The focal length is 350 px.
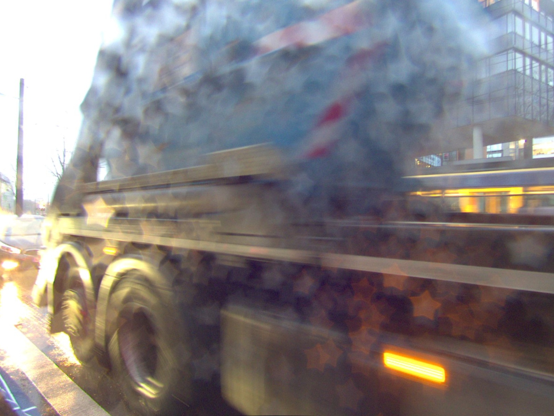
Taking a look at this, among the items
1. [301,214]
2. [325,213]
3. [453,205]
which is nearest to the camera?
[453,205]

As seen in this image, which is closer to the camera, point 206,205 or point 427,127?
point 206,205

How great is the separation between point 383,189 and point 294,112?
192 centimetres

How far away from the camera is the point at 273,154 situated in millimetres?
2045

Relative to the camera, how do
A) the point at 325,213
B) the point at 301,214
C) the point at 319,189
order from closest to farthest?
the point at 325,213
the point at 301,214
the point at 319,189

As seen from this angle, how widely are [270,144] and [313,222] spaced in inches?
26.0

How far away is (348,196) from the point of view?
2976mm

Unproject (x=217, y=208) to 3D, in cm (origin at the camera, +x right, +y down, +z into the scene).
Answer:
(-32, 0, 185)

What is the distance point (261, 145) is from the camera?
2.04 m

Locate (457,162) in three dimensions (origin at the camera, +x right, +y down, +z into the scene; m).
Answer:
(0.88, -0.21, 1.70)

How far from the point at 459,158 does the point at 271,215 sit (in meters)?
1.00

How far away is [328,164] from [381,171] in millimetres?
1089

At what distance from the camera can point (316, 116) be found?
83.5 inches

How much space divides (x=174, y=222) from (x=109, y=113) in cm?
143

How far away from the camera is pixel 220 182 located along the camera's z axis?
1841 millimetres

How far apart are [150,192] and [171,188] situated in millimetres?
279

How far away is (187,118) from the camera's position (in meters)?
2.59

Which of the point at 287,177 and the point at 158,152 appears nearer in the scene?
the point at 287,177

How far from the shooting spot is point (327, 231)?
95.7 inches

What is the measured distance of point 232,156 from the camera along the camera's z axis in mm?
2228

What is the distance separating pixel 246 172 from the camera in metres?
1.88

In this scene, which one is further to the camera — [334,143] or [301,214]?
[301,214]

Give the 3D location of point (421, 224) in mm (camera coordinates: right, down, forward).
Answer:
(689, 77, 1648)
